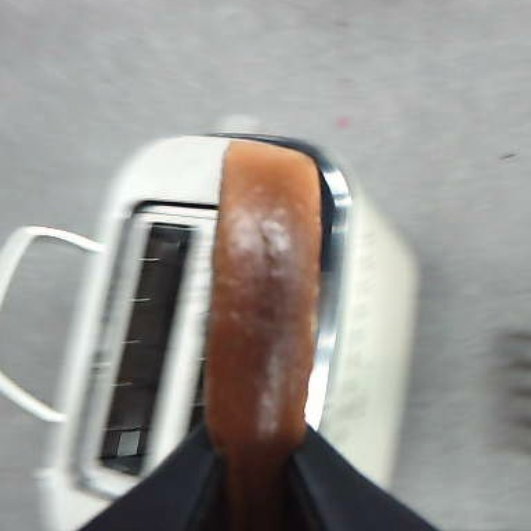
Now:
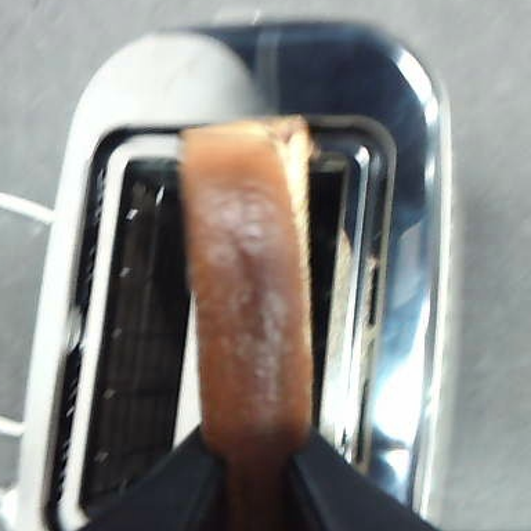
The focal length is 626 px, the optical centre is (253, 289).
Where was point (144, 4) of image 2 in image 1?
[192, 91]
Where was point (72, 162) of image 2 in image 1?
[112, 223]
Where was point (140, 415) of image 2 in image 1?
[145, 404]
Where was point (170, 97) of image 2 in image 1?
[180, 184]
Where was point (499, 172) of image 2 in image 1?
[452, 243]
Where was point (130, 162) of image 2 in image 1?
[154, 223]
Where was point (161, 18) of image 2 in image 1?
[203, 102]
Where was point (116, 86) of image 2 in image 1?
[146, 173]
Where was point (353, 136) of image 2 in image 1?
hidden
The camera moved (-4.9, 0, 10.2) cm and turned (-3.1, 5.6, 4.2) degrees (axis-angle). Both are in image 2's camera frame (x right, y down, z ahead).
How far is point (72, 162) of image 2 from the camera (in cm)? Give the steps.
In image 1: (112, 223)
Lens distortion: small
With the camera's turn undone = (112, 223) rotated by (3.1, -5.6, -4.2) degrees = (39, 199)
Disparity in y = 199 - 162 = 37 px
Pixels from centre = 199 - 289 = -90 px
Depth = (focal length * move down - pixels from centre * move ahead) / disparity = (626 * 0 - (-90) * 10.2) / 37 = (0 - (-918)) / 37 = 918 / 37 = 24.8 cm
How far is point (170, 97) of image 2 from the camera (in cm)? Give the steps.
In image 1: (180, 184)
Lens distortion: small
With the camera's turn undone = (180, 184) rotated by (3.1, -5.6, -4.2) degrees = (107, 155)
Disparity in x = 107 - 170 = -63 px
Pixels from centre = 107 - 253 = -146 px
Depth = (focal length * move right - pixels from centre * move ahead) / disparity = (626 * (-4.9) - (-146) * 10.2) / (-63) = (-3067.4 - (-1489.2)) / (-63) = -1578.2 / (-63) = 25.1 cm
